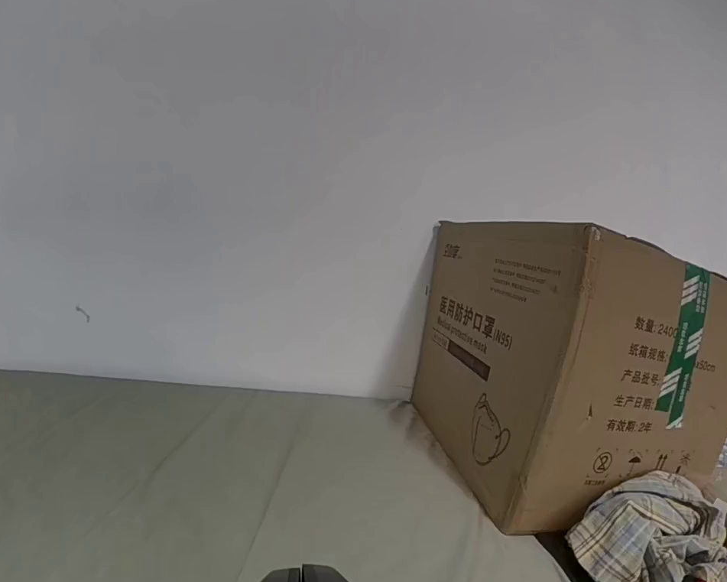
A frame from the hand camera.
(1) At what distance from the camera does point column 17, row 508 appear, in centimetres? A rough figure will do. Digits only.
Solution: 44
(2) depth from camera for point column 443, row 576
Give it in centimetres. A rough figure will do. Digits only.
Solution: 49
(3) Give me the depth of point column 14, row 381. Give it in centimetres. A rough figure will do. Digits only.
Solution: 88
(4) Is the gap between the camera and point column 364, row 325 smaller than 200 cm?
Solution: yes
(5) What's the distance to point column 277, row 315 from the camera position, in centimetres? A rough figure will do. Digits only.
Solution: 112
